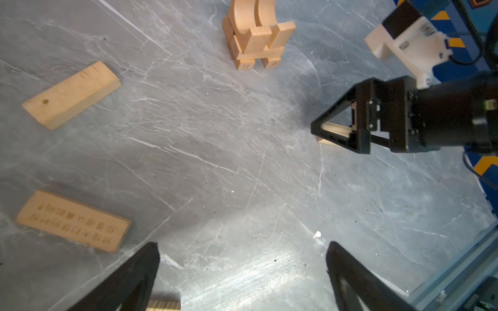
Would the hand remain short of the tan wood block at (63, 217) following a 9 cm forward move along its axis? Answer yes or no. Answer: no
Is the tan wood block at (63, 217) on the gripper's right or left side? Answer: left
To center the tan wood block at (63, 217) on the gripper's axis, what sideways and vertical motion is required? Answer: 14.8 cm left and 2.3 cm down
